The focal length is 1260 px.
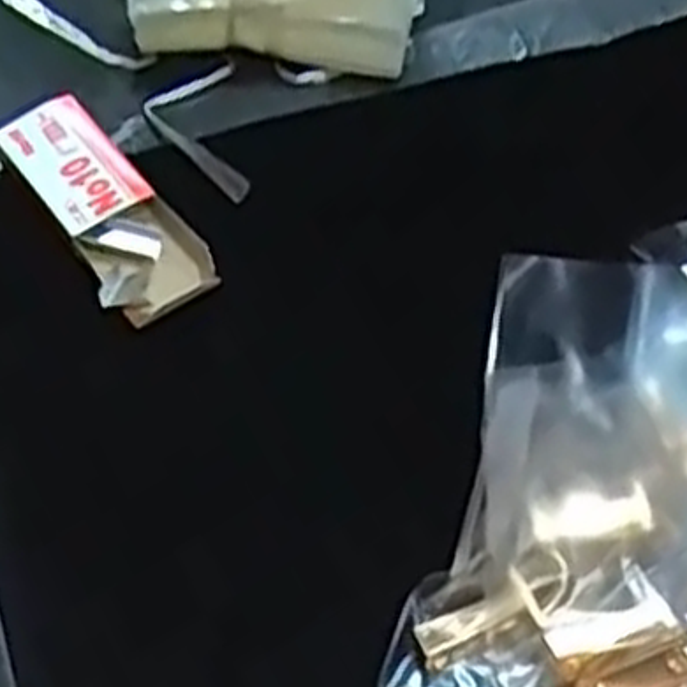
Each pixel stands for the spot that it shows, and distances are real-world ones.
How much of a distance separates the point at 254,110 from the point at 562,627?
20.4 centimetres

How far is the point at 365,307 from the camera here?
0.384 meters

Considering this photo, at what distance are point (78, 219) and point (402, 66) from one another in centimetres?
12.5

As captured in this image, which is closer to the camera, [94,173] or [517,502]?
[517,502]

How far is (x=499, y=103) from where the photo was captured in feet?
1.302

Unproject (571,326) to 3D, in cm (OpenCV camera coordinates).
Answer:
(5.4, -0.4, 30.1)

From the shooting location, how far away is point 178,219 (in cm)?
37.9

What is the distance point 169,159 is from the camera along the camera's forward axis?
1.316 ft

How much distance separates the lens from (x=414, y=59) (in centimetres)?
43.0

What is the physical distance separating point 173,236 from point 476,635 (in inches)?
5.87

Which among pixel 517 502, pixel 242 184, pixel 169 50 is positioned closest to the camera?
pixel 517 502

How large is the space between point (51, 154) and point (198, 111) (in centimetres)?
5.3

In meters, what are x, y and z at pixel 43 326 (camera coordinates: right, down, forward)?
(-0.085, -0.005, 0.354)

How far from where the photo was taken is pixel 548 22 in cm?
43.8

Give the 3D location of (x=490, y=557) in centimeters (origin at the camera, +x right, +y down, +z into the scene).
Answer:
(3.5, 5.1, 30.0)

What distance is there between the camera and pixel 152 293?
1.197 ft

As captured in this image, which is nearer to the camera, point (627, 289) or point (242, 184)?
point (627, 289)

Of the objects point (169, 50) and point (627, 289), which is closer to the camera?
point (627, 289)

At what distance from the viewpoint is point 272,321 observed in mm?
375

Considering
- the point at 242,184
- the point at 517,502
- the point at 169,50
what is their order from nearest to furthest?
1. the point at 517,502
2. the point at 242,184
3. the point at 169,50

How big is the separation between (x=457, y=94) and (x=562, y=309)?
13.0 centimetres

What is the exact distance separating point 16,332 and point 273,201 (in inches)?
3.33

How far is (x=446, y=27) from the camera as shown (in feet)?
1.432
